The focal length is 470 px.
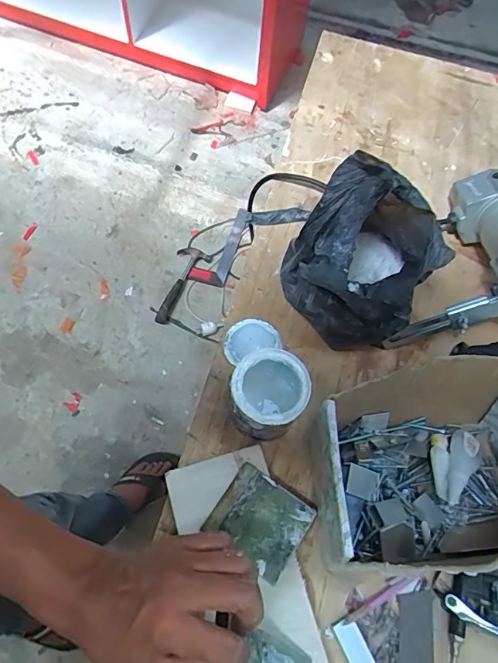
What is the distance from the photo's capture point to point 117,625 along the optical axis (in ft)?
1.030

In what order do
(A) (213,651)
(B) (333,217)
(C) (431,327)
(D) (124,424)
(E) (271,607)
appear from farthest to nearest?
1. (D) (124,424)
2. (C) (431,327)
3. (B) (333,217)
4. (E) (271,607)
5. (A) (213,651)

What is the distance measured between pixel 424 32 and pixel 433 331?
6.507 feet

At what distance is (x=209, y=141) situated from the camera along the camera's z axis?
63.69 inches

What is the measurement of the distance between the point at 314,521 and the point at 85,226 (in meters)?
1.302

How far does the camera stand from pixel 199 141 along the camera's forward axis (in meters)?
1.620

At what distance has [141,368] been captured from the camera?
50.67 inches

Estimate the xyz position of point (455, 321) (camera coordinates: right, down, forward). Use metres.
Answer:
(0.215, -0.011, 0.485)

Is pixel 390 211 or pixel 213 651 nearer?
pixel 213 651

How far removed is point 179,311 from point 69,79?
3.135ft

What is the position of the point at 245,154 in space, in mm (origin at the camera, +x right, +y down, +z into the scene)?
(-12, -610, 1611)

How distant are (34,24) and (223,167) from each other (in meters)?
0.884

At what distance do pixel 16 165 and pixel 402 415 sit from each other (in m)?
1.548

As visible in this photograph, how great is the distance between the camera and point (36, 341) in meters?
1.299

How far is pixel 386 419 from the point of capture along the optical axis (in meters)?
0.461

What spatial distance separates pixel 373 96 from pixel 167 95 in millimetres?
1131

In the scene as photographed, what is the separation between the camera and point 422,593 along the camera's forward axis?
1.379 ft

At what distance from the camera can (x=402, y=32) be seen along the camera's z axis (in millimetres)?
1941

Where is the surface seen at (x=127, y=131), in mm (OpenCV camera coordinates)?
(-419, -688, 1607)

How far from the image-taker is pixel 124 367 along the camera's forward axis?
1.290 metres

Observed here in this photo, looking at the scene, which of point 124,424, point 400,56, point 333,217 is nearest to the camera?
point 333,217

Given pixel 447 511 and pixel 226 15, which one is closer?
pixel 447 511

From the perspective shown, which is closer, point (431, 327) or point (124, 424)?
point (431, 327)
